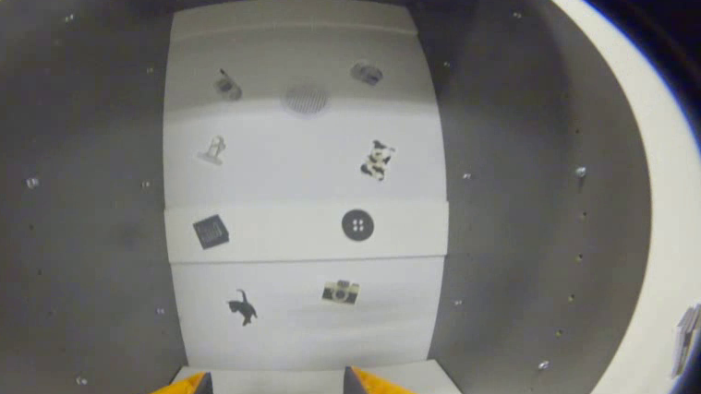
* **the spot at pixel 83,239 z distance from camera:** 0.15 m.
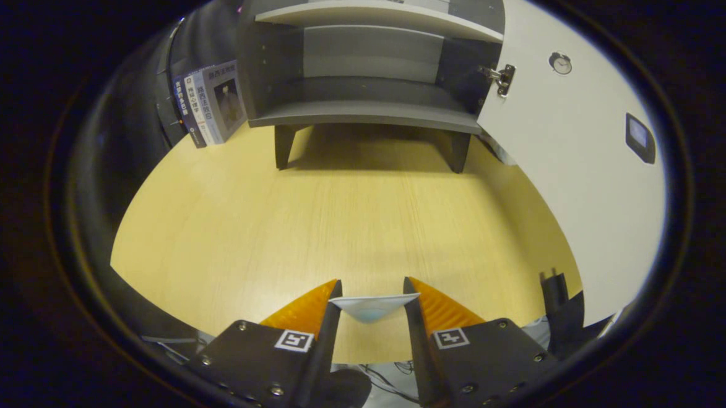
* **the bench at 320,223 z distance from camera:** 0.27 m.
